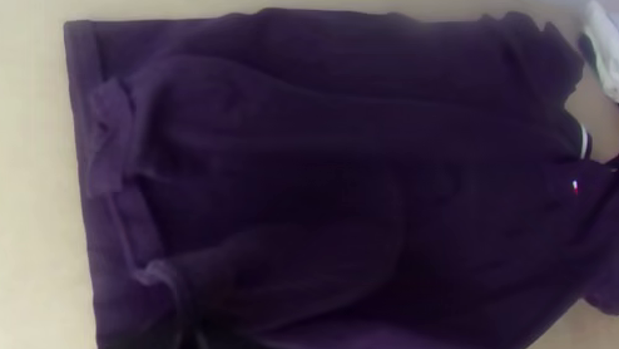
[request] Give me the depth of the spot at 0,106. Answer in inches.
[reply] Close to 8.1 in.
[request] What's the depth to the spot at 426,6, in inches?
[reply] Maybe 17.4 in.
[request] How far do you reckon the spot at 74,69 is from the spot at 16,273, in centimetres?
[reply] About 13.0 cm, straight-line.
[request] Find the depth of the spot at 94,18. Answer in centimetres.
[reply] Approximately 26.6 cm.
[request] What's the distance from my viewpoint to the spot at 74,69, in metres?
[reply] Roughly 0.230 m.
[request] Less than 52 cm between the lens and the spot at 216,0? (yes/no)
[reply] yes
